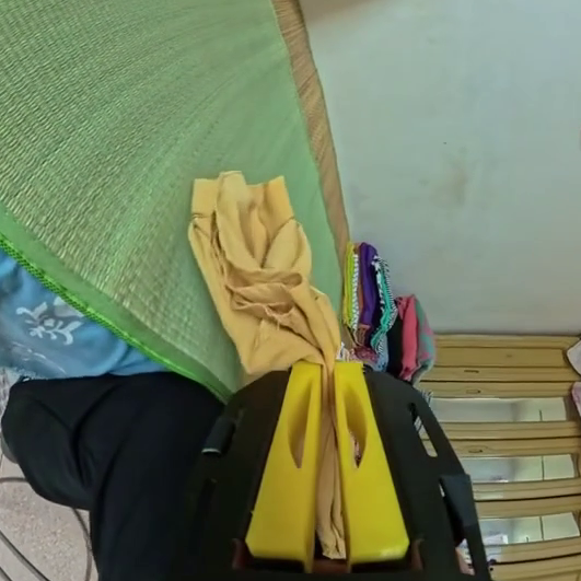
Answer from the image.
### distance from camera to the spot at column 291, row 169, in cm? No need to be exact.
around 54 centimetres

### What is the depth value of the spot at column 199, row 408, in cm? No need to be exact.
around 21 centimetres

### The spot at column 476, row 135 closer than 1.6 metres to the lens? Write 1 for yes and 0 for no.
1

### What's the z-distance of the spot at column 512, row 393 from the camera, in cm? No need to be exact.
around 120 centimetres

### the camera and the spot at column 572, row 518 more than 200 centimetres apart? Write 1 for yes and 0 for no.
0

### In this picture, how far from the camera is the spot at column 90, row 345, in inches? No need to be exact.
around 7 inches

